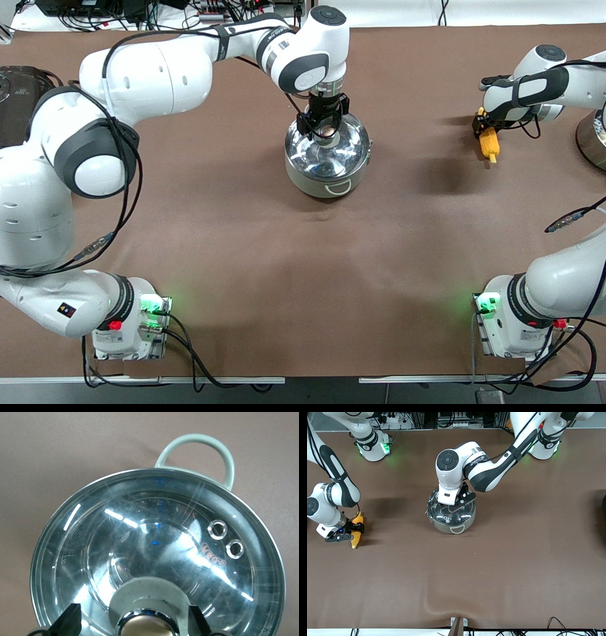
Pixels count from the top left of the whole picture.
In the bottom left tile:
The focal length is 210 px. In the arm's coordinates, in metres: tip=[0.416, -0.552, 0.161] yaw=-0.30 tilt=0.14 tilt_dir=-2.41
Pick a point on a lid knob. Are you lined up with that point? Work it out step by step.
Lid knob: pixel (147, 633)
Spot straight below the gripper: (135, 618)
Gap right in the image ≈ 0.012 m
Gap up in the image ≈ 0.008 m (measured parallel to the ground, though from here the point appears below the landing spot)
Image right, in the arm's axes = (cos(yaw), sin(yaw)) = (cos(-0.30), sin(-0.30)) = (0.955, -0.296)
Image up, in the arm's axes = (-sin(yaw), cos(yaw)) = (0.296, 0.955)
Move = gap right × image right + gap up × image up = 0.012 × (0.955, -0.296) + 0.008 × (0.296, 0.955) = (0.014, 0.004) m
New position = tip + move = (0.416, -0.552) + (0.014, 0.004) = (0.430, -0.548) m
Distance to move = √(0.014² + 0.004²) = 0.015 m
Lined up (within 0.02 m)? 0.015 < 0.02, so yes
